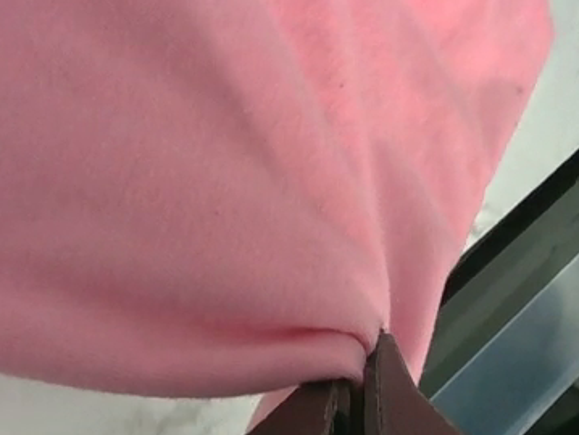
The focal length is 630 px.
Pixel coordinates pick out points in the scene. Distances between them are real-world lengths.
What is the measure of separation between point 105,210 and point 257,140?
0.123ft

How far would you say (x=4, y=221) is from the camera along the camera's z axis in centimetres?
14.4

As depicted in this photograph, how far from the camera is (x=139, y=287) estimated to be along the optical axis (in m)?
0.14

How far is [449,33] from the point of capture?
8.10 inches

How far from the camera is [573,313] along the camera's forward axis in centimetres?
63.5

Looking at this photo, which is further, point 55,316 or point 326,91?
point 326,91

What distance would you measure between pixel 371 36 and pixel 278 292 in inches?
3.41

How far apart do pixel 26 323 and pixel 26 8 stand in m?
0.07

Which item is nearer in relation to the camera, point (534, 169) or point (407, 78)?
point (407, 78)

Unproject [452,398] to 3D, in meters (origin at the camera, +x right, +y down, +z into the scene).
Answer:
(0.140, 0.157, 0.526)

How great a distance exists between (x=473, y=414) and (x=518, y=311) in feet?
0.52

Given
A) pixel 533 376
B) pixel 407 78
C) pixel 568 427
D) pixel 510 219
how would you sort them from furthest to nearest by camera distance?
pixel 568 427, pixel 533 376, pixel 510 219, pixel 407 78

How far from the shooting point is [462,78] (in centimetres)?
21.2

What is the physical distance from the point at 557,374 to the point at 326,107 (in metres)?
0.73

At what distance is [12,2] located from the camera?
0.443ft

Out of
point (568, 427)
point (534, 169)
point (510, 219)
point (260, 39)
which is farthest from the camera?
point (568, 427)

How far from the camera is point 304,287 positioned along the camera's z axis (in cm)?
13.8

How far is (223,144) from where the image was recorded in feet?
0.49

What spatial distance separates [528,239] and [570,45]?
155 mm

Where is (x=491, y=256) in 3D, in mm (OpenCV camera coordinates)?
(135, 26, 412)

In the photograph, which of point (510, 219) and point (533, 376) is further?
point (533, 376)

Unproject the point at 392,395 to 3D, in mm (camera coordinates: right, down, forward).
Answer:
(17, 29, 100)

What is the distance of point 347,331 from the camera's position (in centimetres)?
13.3
